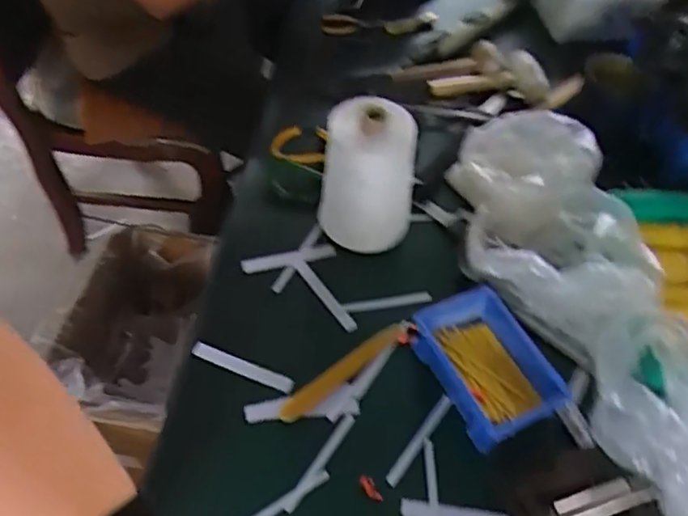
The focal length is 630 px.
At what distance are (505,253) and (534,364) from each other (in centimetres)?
11.9

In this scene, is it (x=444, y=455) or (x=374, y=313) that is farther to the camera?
(x=374, y=313)

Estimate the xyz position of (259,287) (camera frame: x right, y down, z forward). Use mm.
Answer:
(-96, 34, 716)

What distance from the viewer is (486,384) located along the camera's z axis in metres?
0.652

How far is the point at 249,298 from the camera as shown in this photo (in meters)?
0.706

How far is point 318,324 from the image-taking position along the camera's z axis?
2.264 feet

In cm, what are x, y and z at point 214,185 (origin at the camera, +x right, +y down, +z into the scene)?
(-27.0, -15.1, 131.6)

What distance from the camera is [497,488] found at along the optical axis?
0.586 metres

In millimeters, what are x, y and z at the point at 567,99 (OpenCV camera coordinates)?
(325, -230, 914)

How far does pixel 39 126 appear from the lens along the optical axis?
1.287 metres

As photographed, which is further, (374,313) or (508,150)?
(508,150)

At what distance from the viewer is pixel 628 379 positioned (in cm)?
57.8

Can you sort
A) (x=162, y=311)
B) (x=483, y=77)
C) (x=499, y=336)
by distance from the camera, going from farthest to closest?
(x=162, y=311) > (x=483, y=77) > (x=499, y=336)

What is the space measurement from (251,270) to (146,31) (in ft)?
1.379

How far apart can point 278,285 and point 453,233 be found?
228 mm

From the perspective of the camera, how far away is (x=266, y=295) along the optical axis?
2.330 feet

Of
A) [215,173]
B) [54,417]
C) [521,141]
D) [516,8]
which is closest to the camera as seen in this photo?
[54,417]

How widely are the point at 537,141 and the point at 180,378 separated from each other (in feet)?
1.707

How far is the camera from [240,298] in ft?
2.318

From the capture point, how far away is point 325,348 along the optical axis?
0.678 meters

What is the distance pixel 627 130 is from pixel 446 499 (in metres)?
0.525

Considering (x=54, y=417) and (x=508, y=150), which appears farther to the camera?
(x=508, y=150)

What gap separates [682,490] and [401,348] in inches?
11.32
